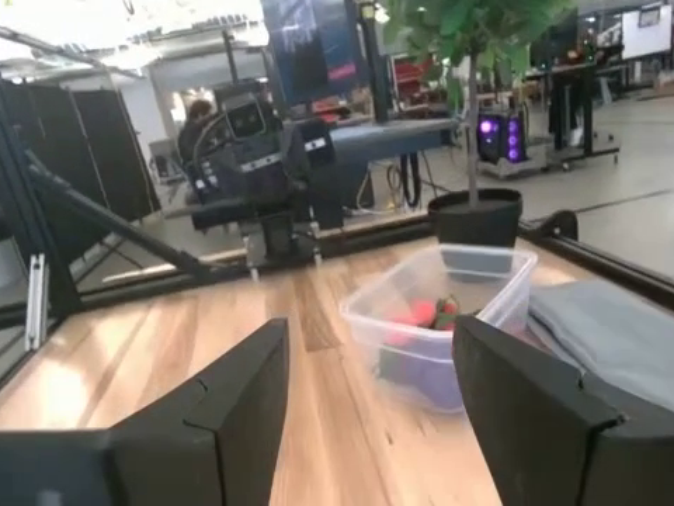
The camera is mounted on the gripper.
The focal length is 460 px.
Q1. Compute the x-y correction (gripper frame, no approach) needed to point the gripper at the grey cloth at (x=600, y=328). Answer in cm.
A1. It's 23 cm to the right and 15 cm down.

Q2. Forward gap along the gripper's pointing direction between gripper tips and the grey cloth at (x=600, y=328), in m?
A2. 0.27 m in the pointing direction.

